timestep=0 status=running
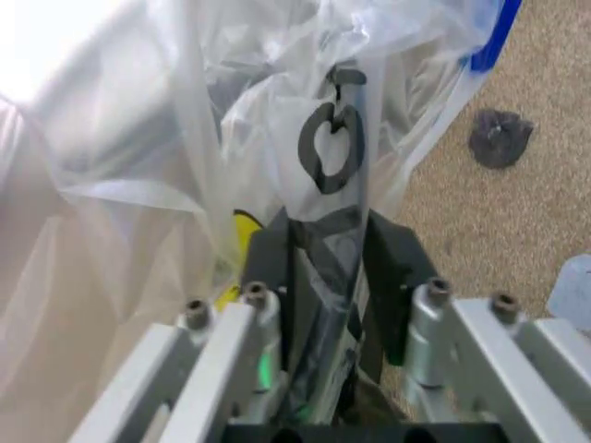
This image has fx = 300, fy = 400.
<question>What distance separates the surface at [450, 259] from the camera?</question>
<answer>328 millimetres</answer>
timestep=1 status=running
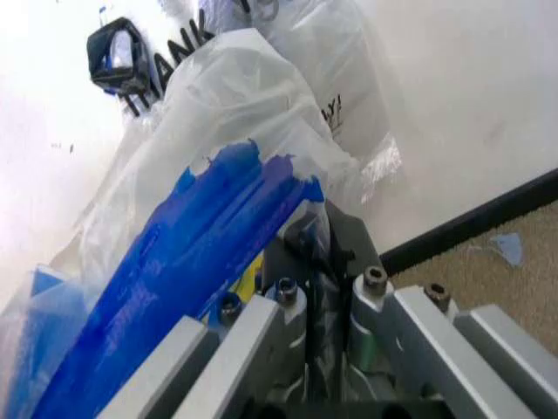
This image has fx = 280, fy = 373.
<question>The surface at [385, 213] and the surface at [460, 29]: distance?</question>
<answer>227 millimetres</answer>
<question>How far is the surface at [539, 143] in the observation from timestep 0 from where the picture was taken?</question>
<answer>329 millimetres</answer>
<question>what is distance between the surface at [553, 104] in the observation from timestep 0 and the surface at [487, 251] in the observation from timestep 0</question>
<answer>155 millimetres</answer>
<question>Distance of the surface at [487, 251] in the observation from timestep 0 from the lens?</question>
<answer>316 millimetres</answer>
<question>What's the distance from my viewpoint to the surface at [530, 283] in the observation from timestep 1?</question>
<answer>441 millimetres</answer>
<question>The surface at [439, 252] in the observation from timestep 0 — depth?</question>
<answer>335 millimetres</answer>
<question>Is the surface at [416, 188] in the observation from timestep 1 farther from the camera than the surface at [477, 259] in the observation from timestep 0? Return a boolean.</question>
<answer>true</answer>
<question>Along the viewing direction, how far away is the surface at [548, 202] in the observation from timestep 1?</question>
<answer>484 millimetres</answer>
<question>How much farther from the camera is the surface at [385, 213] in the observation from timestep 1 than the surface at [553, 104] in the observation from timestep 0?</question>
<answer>155 millimetres</answer>
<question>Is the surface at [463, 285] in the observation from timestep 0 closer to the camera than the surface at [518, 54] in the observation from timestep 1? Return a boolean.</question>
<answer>true</answer>
